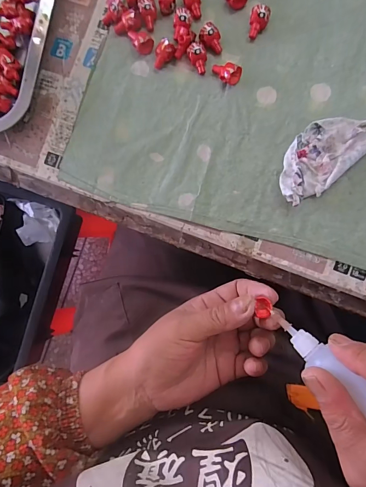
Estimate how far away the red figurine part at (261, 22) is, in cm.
29.6
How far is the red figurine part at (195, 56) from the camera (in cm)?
30.1
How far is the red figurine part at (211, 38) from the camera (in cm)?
30.0
